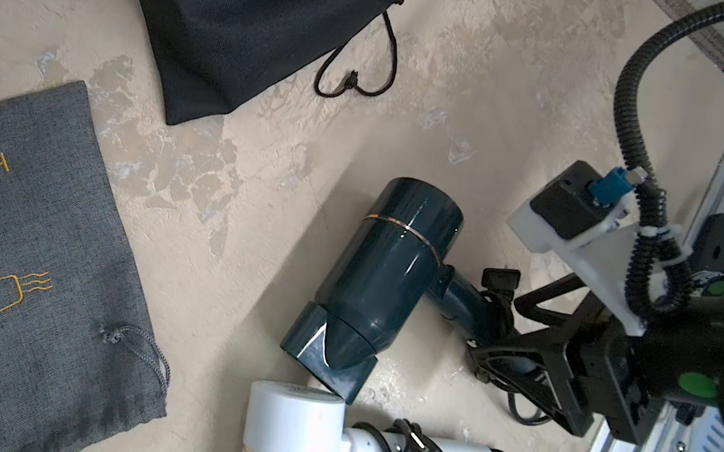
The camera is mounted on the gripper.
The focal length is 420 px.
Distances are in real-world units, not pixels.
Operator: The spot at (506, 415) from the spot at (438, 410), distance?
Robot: The straight-line distance between the spot at (506, 415) and the spot at (438, 410) is 68 mm.
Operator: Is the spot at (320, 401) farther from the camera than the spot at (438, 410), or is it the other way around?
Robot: Depth comparison of the spot at (320, 401) and the spot at (438, 410): the farther is the spot at (438, 410).
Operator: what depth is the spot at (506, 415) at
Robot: Seen from the camera, the spot at (506, 415) lies at a depth of 400 mm.
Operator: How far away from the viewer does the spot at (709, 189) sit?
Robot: The z-distance from the camera to the spot at (709, 189) is 561 mm.
